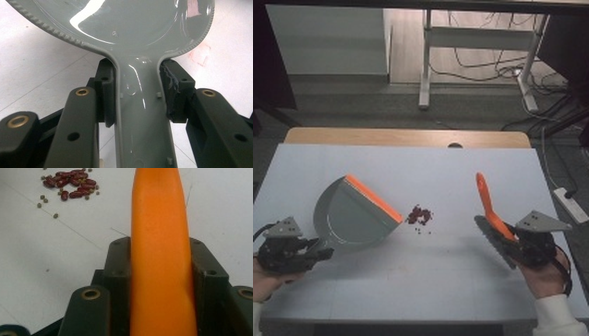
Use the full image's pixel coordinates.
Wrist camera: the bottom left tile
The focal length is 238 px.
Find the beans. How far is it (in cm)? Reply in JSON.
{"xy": [69, 181], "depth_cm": 28.3}
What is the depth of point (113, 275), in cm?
7.7
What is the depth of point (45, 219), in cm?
24.6
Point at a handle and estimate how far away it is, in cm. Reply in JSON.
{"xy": [159, 222], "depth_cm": 9.5}
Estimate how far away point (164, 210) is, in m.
0.098
